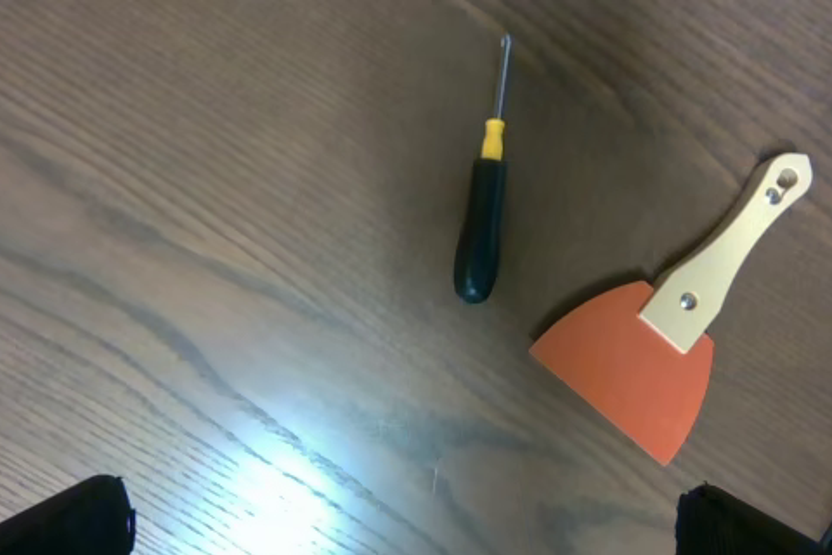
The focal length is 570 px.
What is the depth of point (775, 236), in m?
0.320
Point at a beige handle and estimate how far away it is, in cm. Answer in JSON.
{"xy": [683, 306], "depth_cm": 30.4}
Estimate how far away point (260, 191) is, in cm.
31.0
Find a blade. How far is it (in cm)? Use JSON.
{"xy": [640, 380], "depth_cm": 30.2}
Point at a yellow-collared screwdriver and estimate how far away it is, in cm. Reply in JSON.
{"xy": [479, 240], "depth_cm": 29.5}
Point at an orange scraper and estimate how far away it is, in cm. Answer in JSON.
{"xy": [624, 347], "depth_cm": 30.1}
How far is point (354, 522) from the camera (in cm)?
31.0
